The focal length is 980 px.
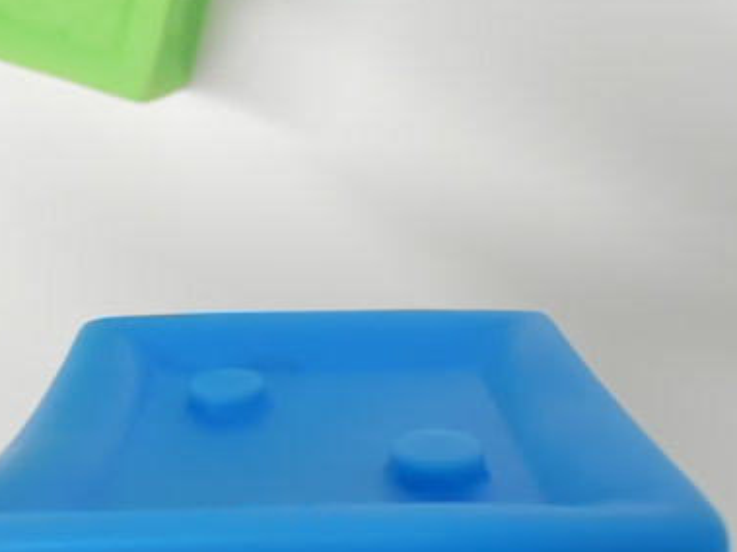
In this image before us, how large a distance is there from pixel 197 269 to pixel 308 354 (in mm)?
144

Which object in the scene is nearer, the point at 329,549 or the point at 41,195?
the point at 329,549

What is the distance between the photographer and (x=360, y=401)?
9.2 cm

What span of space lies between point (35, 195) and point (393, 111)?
0.088 metres

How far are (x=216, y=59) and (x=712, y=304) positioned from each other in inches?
5.29

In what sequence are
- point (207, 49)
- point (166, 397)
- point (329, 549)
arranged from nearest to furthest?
point (329, 549)
point (166, 397)
point (207, 49)

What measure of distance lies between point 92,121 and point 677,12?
0.450ft

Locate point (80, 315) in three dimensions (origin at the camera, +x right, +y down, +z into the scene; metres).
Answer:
(-0.071, 0.010, 0.243)

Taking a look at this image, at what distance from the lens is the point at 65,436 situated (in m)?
0.082

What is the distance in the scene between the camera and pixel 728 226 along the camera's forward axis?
0.800 feet

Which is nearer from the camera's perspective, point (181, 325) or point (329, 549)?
point (329, 549)

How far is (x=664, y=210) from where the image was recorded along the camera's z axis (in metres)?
0.242

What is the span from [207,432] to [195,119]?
0.159m

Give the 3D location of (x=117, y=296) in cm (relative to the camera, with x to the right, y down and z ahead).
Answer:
(-6.2, 0.5, 24.2)

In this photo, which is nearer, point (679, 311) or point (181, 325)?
point (181, 325)

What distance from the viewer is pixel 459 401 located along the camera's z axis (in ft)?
0.303

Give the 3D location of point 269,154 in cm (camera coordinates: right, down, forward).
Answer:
(-2.4, -2.9, 23.6)

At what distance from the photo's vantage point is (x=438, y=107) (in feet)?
0.770

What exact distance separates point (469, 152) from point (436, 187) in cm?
1.1

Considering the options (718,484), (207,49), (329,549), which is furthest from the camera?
(718,484)

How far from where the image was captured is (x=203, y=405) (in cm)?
8.8

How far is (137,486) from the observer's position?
0.246 feet

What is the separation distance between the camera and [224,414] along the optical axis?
88 millimetres
